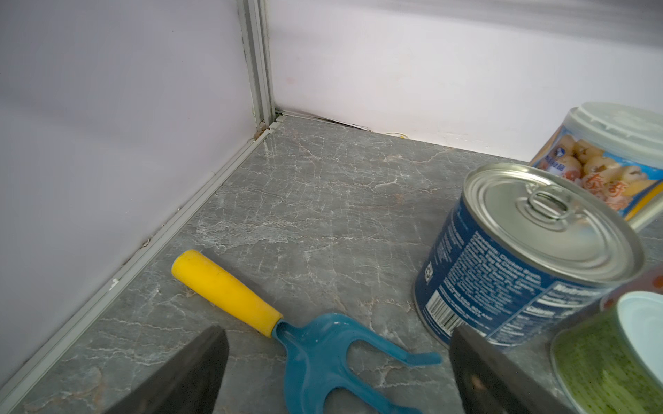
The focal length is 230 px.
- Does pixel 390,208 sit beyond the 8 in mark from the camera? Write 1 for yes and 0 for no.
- 1
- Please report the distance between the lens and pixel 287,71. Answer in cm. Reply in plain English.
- Relative to the camera, pixel 287,71 sits at a depth of 41.7 cm.
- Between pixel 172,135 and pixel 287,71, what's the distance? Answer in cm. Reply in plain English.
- The actual distance between pixel 172,135 and pixel 287,71 is close to 22.6 cm.
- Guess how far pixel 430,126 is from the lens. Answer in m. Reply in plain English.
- Seen from the camera, pixel 430,126 lies at a depth of 0.413 m.
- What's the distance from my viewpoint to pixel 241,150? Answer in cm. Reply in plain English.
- Measured from the camera, pixel 241,150 is 38.9 cm away.
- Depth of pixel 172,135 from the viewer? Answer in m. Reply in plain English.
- Pixel 172,135 lies at roughly 0.287 m from the camera.
